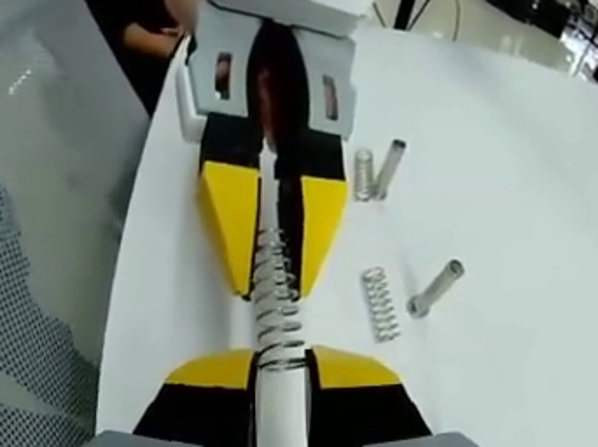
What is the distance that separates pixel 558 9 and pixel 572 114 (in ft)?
15.43

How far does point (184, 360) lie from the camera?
8.13 inches

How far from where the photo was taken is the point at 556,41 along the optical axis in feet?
11.99

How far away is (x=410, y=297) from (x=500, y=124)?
1.034 ft

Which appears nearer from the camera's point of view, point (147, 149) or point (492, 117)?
point (147, 149)

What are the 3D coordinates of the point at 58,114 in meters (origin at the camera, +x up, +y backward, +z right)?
(0.077, -0.220, -0.174)

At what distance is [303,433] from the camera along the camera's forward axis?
19.1 cm

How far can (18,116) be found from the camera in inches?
7.22

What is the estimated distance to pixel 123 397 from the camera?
18.4cm

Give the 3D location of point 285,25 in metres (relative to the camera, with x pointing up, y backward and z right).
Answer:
(0.096, -0.162, -0.005)

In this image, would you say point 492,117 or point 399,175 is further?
point 492,117

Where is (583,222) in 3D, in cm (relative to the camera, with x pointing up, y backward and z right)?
(-0.8, -34.4, 33.7)

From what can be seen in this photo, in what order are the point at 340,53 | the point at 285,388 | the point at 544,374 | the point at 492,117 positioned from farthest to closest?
the point at 492,117 → the point at 544,374 → the point at 285,388 → the point at 340,53

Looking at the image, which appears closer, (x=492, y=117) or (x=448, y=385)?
(x=448, y=385)

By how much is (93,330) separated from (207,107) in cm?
18.3

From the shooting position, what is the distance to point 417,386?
217mm

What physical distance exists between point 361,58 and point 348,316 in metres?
0.38

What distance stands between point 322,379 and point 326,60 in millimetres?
141

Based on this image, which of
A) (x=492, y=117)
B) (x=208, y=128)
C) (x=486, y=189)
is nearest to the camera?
(x=208, y=128)

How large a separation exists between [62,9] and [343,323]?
316 millimetres

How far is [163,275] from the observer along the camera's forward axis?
9.41 inches

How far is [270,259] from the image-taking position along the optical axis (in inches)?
5.48

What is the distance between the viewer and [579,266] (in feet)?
0.99
